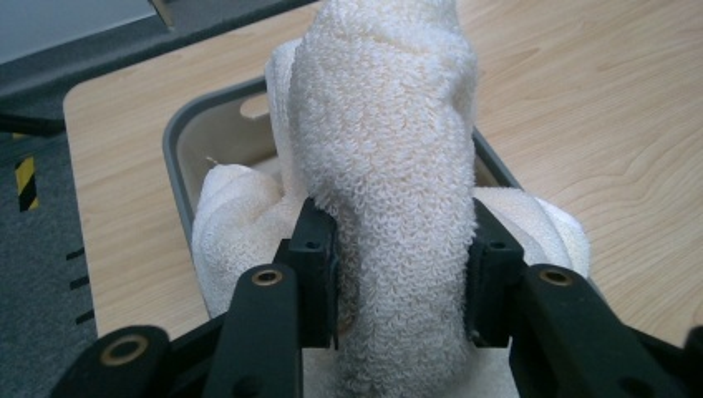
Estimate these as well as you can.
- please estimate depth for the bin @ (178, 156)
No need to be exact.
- 248 millimetres
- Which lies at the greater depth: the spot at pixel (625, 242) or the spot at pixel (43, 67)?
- The spot at pixel (43, 67)
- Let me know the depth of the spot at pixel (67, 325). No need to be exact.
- 857 millimetres
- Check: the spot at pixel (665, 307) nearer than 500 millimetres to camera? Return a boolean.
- True
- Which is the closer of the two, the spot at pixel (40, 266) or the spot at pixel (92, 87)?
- The spot at pixel (92, 87)
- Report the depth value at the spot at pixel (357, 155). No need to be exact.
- 87 millimetres
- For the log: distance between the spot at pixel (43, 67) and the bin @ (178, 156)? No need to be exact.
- 1371 millimetres
